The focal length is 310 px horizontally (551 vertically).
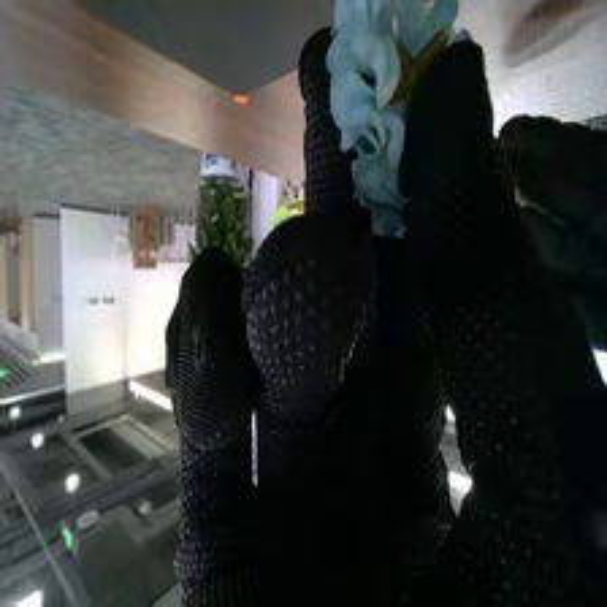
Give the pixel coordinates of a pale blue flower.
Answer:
[369, 101]

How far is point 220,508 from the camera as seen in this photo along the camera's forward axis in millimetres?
86
